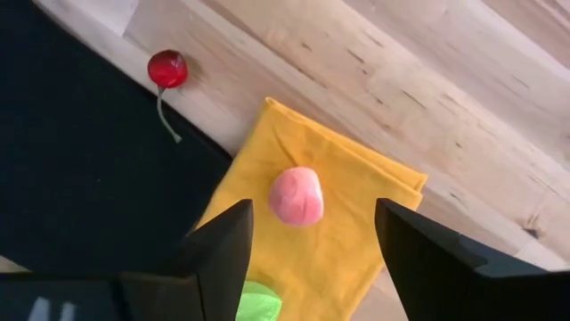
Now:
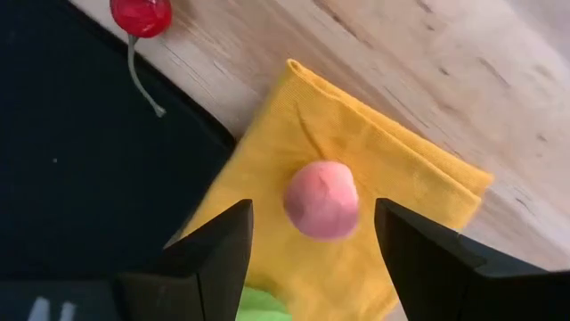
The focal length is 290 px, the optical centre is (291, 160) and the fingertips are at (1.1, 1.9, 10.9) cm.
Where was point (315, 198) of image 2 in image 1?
[292, 195]
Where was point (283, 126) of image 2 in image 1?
[265, 144]
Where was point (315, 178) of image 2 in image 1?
[291, 181]
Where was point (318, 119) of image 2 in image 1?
[290, 138]
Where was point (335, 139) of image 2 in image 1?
[304, 152]
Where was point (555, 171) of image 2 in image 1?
[474, 170]
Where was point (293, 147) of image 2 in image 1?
[273, 159]
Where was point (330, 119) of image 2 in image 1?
[299, 138]
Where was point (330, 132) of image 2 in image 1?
[300, 147]
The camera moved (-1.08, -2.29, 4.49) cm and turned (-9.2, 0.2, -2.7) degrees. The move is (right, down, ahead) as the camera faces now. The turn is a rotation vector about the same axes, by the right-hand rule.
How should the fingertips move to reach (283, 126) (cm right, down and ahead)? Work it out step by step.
Same point in image 1: (265, 144)
Lens distortion: small
Corrected for the turn = (265, 144) rotated by (9.2, -0.2, 2.7) degrees = (265, 95)
Disparity in y = 95 - 126 = -31 px
Pixels from centre = 95 - 160 = -65 px
Depth = (focal length * move down - pixels from centre * move ahead) / disparity = (290 * (-2.29) - (-65) * 4.49) / (-31) = (-664.1 - (-291.85)) / (-31) = -372.25 / (-31) = 12.0 cm
Right of the camera = (x - centre x) * depth / focal length = (283 - 291) * 12.0 / 290 = -0.3 cm
Down from the camera = (y - centre y) * depth / focal length = (126 - 160) * 12.0 / 290 = -1.4 cm
Offset = (right, down, depth) - fingertips = (-0.3, -1.4, 12.0) - (1.1, 1.9, 10.9) = (-1.4, -3.3, 1.1) cm
Would the fingertips close on that exact spot? no
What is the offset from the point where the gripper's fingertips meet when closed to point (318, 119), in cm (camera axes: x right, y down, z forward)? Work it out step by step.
Same point in image 1: (290, 138)
Lens distortion: small
Corrected for the turn = (290, 138) rotated by (9.2, -0.2, 2.7) degrees = (291, 90)
Disparity in y = 90 - 119 = -29 px
Pixels from centre = 90 - 160 = -70 px
Depth = (focal length * move down - pixels from centre * move ahead) / disparity = (290 * (-2.29) - (-70) * 4.49) / (-29) = (-664.1 - (-314.3)) / (-29) = -349.8 / (-29) = 12.1 cm
Right of the camera = (x - centre x) * depth / focal length = (318 - 291) * 12.1 / 290 = 1.1 cm
Down from the camera = (y - centre y) * depth / focal length = (119 - 160) * 12.1 / 290 = -1.7 cm
Offset = (right, down, depth) - fingertips = (1.1, -1.7, 12.1) - (1.1, 1.9, 10.9) = (0.0, -3.6, 1.2) cm
Would the fingertips close on that exact spot? no
